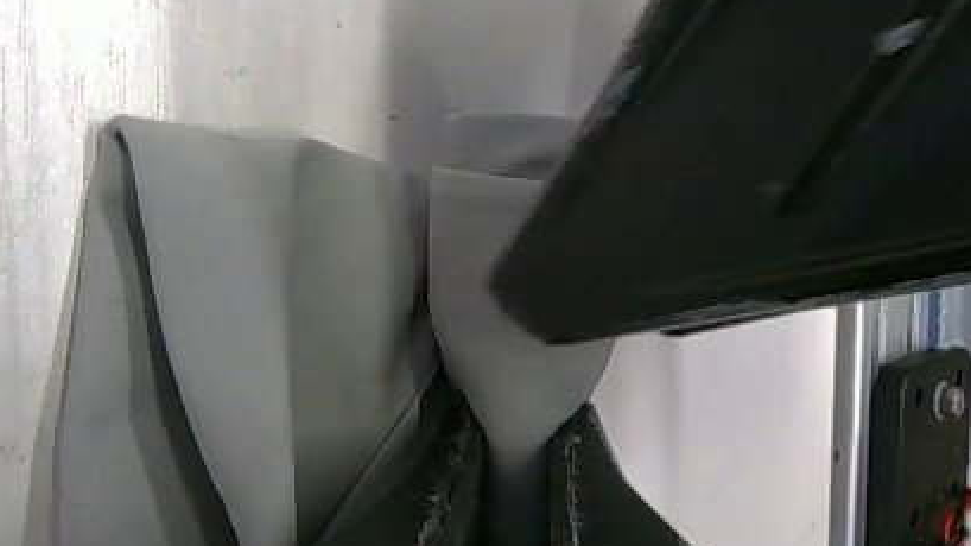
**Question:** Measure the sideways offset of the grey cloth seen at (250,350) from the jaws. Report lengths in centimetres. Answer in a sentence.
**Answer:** The lateral move that lines the hand up with the grey cloth seen at (250,350) is 3 cm left.

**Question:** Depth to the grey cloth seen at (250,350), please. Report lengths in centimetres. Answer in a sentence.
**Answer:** The camera is separated from the grey cloth seen at (250,350) by 12 cm.

